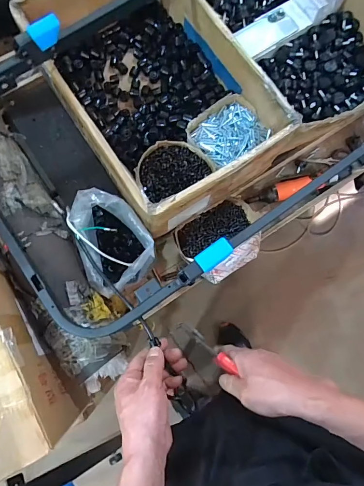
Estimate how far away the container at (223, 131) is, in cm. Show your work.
Opposite edges: (194, 147), (250, 105)
Actual size ≈ 15.4 cm
Size in the image = √((250 - 194)² + (147 - 105)²) = 70 px
Focal length ≈ 340 px
Distance from the camera = focal length · actual size / size in the image = 340 · 15.4 / 70 = 74.8 cm
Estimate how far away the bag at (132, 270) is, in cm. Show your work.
Opposite edges: (85, 189), (123, 291)
Actual size ≈ 20.5 cm
Size in the image = √((123 - 85)² + (291 - 189)²) = 109 px
Distance from the camera = focal length · actual size / size in the image = 340 · 20.5 / 109 = 63.9 cm
